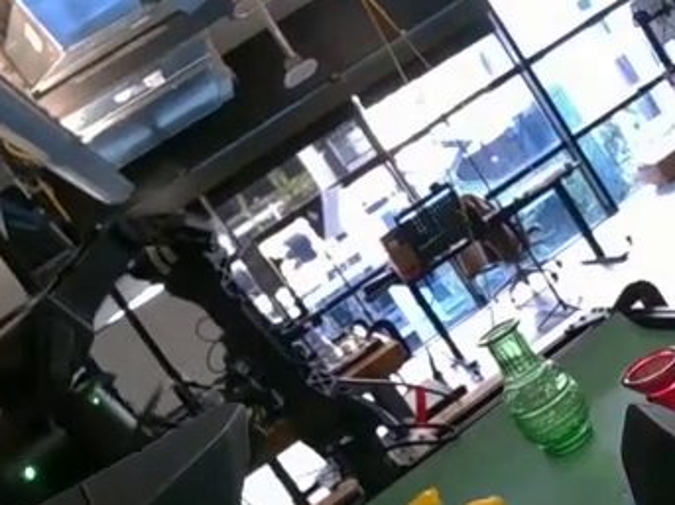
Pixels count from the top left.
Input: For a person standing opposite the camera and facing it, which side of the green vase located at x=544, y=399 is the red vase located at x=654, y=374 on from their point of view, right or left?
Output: left
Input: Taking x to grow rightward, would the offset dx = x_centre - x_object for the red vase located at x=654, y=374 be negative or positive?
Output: negative
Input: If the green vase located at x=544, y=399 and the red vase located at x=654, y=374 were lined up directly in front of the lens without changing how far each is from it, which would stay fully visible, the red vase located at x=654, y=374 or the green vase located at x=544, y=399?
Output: the red vase
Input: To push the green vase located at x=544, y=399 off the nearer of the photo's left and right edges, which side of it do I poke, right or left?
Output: left
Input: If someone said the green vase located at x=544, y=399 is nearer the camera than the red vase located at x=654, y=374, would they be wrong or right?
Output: wrong
